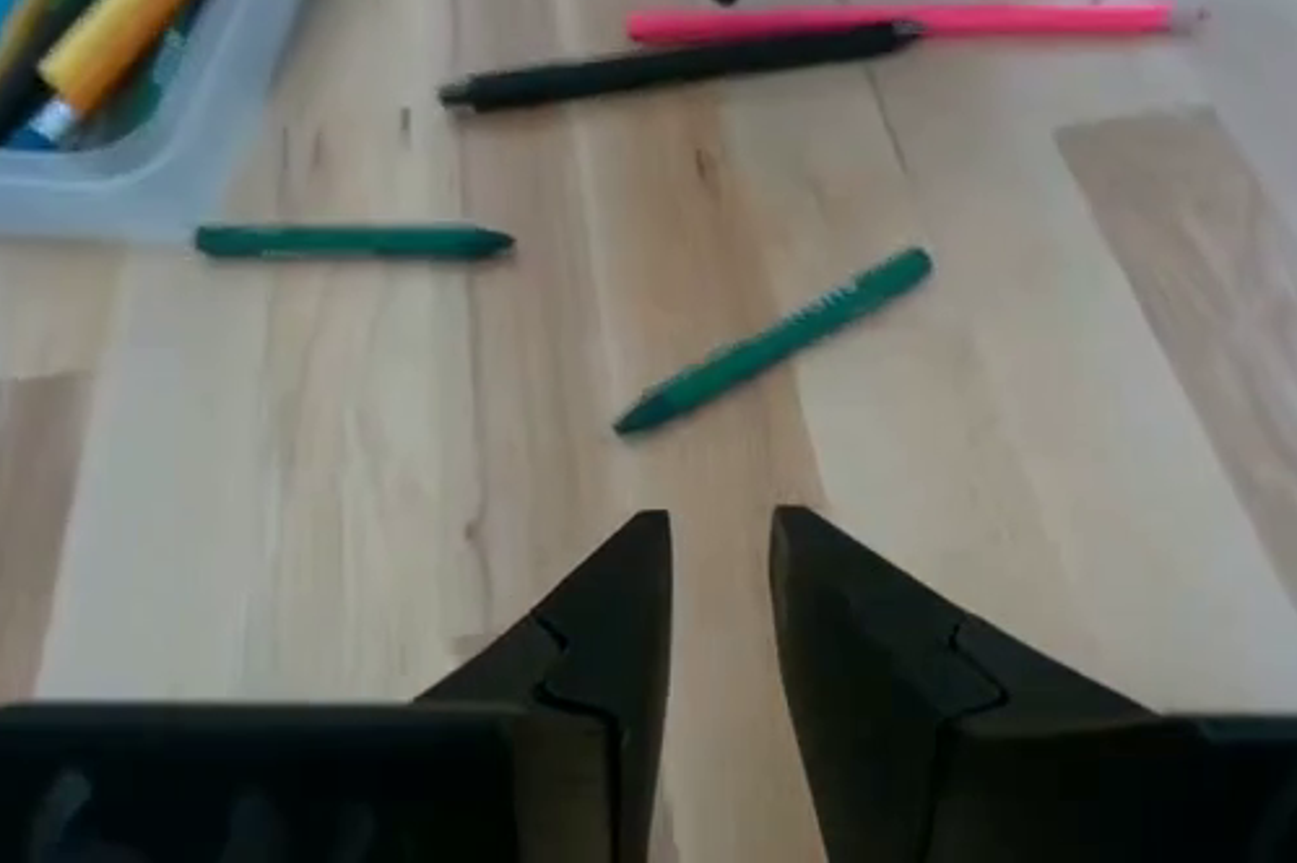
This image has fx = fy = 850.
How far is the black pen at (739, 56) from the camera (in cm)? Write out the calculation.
True size ≈ 14.5 cm
Edge pixels: (440, 99), (921, 30)
Size in pixels = √((921 − 440)² + (99 − 30)²) = 486 px
Depth = focal length × true size ÷ size in pixels = 850 × 14.5 ÷ 486 = 25.4 cm
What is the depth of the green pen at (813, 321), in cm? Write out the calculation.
True size ≈ 8.8 cm
Edge pixels: (618, 428), (928, 259)
Size in pixels = √((928 − 618)² + (428 − 259)²) = 353 px
Depth = focal length × true size ÷ size in pixels = 850 × 8.8 ÷ 353 = 21.2 cm
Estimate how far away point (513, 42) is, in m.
0.266
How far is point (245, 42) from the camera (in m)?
0.238
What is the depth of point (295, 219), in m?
0.235
